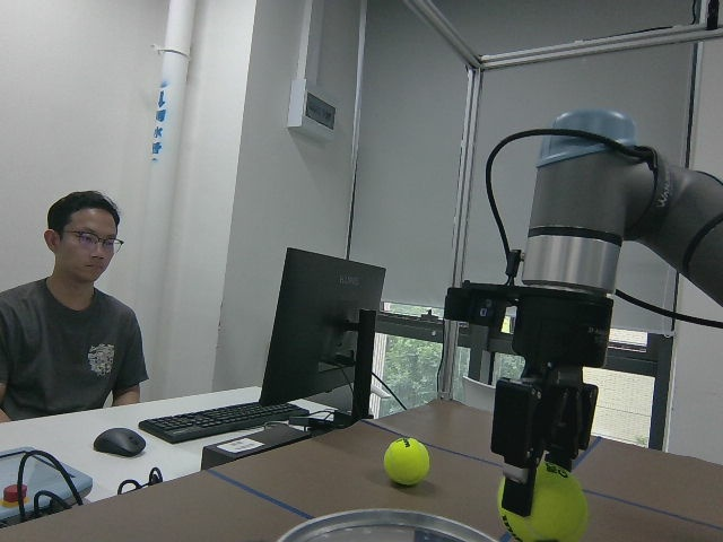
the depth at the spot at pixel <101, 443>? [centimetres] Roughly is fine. The camera is 104 cm from the spot at pixel <101, 443>.
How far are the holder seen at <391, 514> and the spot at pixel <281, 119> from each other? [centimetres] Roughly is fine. ~223 cm
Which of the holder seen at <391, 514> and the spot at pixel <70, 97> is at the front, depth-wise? the holder seen at <391, 514>
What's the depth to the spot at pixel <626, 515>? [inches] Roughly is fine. Close to 29 in.
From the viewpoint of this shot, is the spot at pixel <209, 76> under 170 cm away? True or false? false
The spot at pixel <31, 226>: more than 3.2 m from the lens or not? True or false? false
